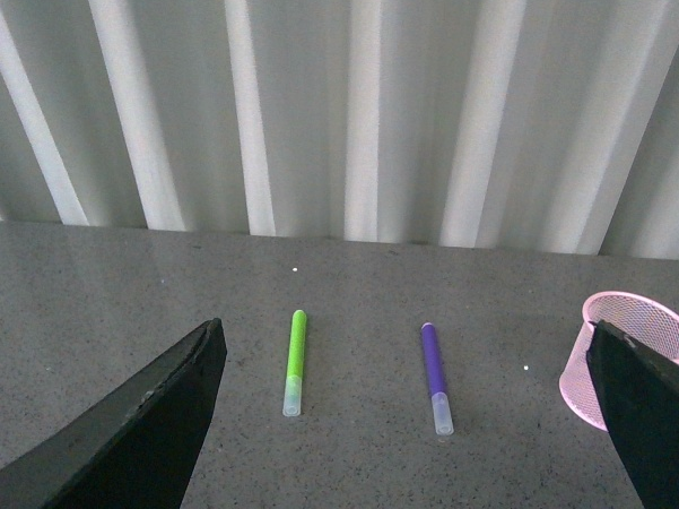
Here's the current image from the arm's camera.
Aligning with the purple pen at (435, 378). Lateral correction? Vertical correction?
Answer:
2.6 in right; 10.6 in down
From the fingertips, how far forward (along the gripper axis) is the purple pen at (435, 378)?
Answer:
roughly 9.6 in
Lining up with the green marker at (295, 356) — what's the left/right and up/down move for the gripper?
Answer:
3.0 in left; 10.2 in down
